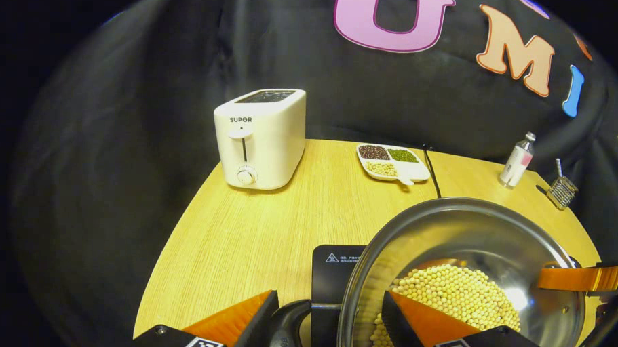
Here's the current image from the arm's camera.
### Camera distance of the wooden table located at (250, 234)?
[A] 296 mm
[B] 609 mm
[A]

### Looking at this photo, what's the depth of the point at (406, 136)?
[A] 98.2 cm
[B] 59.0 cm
[B]

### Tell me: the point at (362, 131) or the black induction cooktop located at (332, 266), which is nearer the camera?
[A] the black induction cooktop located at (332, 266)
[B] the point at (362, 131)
[A]

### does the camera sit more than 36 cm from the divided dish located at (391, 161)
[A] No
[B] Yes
[B]

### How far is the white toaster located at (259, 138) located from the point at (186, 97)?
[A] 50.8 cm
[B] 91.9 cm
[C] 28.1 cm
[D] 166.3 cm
[C]

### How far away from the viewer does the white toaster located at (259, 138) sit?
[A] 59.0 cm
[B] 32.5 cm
[B]

